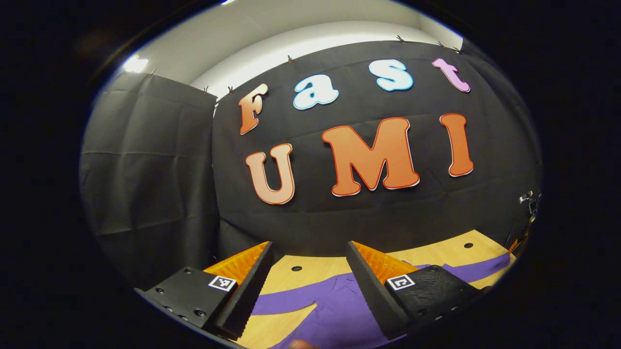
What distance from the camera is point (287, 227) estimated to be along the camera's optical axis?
82.1 centimetres

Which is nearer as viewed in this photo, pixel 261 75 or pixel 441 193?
pixel 441 193

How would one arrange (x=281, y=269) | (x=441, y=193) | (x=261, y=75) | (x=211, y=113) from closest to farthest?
(x=441, y=193) < (x=281, y=269) < (x=261, y=75) < (x=211, y=113)

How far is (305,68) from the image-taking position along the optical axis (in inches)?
28.68

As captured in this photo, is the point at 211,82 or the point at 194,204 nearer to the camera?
the point at 194,204

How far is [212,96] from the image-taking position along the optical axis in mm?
996

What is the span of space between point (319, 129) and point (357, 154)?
0.728 feet

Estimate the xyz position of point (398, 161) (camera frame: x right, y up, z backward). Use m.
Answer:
(0.366, 0.080, -0.574)

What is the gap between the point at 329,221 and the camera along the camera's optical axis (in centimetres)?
73.3

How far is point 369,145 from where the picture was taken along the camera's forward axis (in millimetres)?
607

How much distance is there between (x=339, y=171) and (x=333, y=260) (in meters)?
0.551

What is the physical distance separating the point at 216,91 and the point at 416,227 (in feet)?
6.232

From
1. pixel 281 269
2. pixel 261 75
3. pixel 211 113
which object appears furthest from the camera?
pixel 211 113

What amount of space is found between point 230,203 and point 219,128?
2.115ft

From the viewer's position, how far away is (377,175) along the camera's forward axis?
0.610 metres

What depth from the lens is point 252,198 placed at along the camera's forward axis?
87.7 cm

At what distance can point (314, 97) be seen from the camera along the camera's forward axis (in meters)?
0.699

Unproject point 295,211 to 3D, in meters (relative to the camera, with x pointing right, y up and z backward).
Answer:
(-0.076, -0.191, -0.781)

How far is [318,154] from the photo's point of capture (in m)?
0.695

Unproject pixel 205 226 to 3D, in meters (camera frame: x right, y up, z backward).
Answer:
(-0.682, -0.357, -0.803)

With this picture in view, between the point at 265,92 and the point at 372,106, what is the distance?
2.196 ft

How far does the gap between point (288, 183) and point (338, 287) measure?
0.597m
